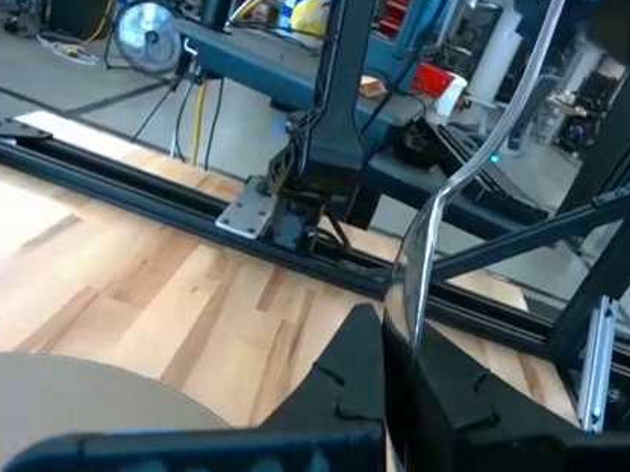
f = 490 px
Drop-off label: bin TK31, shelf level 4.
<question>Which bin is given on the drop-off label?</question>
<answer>The label gives bin TK31.</answer>
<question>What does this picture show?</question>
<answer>It shows a robot gripper holding a metal utensil over a wooden table in a busy workshop or lab.</answer>
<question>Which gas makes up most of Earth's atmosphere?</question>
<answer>Nitrogen.</answer>
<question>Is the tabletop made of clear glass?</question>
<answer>No, it looks like wood.</answer>
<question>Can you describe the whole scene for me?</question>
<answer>A dark gripper holds a shiny metal utensil upright above a light wooden tabletop. A black metal rail runs along the edge of the table, and part of a round beige object shows in the lower left corner. Behind it is a cluttered workspace with a fan, cables, a keyboard and other equipment.</answer>
<question>Depth-wise, the silver utensil @ (423,248) or pixel (601,26): which comes first?</question>
<answer>From the camera's viewpoint, the closer of the silver utensil @ (423,248) and pixel (601,26) is the silver utensil @ (423,248).</answer>
